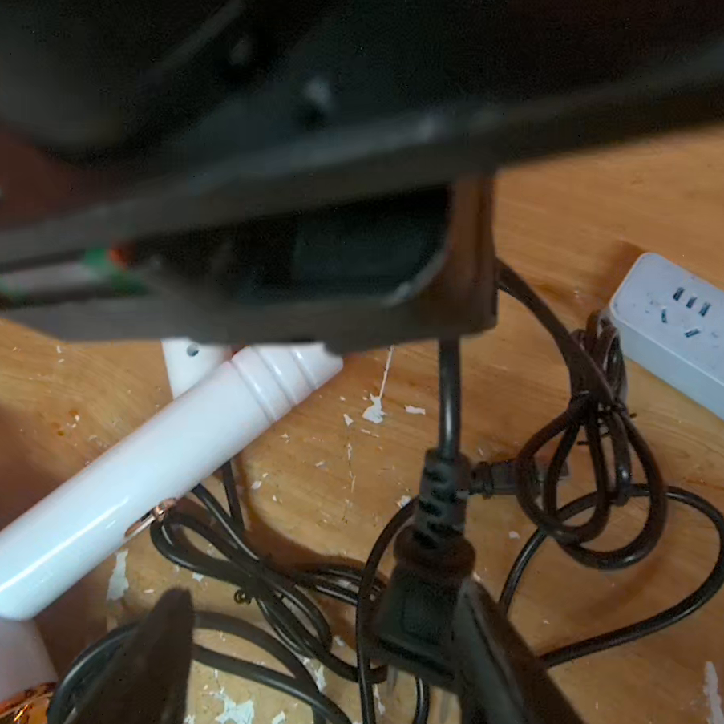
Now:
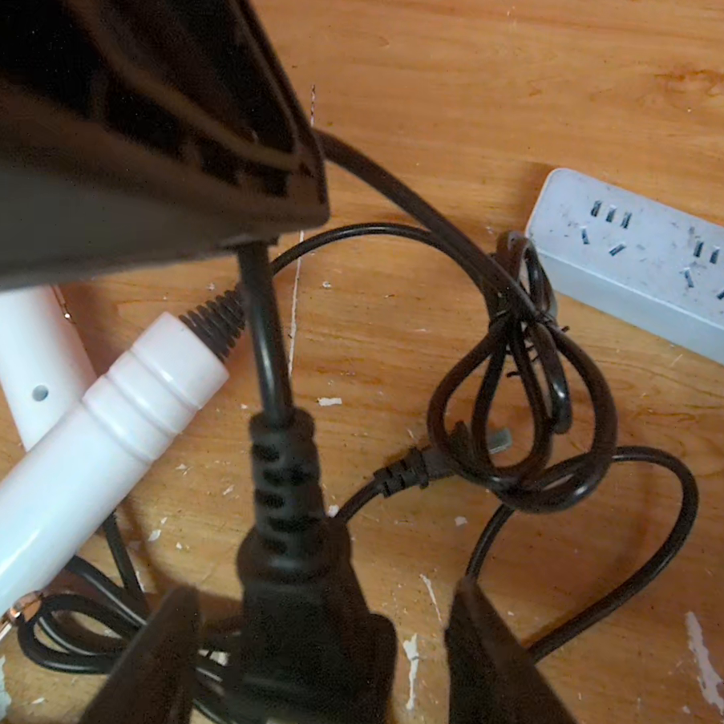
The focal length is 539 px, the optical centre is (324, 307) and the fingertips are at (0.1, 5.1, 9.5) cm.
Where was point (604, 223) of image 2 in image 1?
[683, 307]
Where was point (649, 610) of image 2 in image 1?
[671, 651]
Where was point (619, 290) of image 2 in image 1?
[688, 368]
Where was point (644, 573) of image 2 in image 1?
[668, 615]
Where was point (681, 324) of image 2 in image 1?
out of view
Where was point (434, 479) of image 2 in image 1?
[497, 493]
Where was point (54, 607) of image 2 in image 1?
[174, 521]
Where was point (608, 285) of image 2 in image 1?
[679, 361]
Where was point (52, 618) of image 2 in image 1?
[170, 529]
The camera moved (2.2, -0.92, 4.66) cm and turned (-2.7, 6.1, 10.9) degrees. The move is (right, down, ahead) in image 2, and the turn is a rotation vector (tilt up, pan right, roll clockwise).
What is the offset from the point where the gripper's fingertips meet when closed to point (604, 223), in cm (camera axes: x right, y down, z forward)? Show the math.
Match in image 1: (683, 307)
Lens distortion: small
With the camera's turn undone = (683, 307) rotated by (2.7, -6.1, -10.9) degrees = (599, 224)
Disparity in x = 599 - 604 = -5 px, too small to triangulate
Depth by eye: about 23.4 cm
Right of the camera: about 12.1 cm
Down from the camera: about -3.4 cm
Offset = (right, down, depth) - fingertips = (12.1, -3.4, 23.4) - (0.1, 5.1, 9.5) = (12.0, -8.5, 13.9) cm
Would closing now pinch that exact spot? no
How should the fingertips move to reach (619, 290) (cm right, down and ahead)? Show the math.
Match in image 1: (688, 368)
Lens distortion: small, but non-square pixels can throw off triangulation
Depth by eye: about 22.7 cm
Right of the camera = (x - centre x) * depth / focal length = (619 - 324) * 22.7 / 539 = 12.4 cm
Down from the camera = (y - centre y) * depth / focal length = (290 - 307) * 22.7 / 539 = -0.7 cm
Offset = (right, down, depth) - fingertips = (12.4, -0.7, 22.7) - (0.1, 5.1, 9.5) = (12.3, -5.8, 13.2) cm
Would closing now pinch that exact spot? no
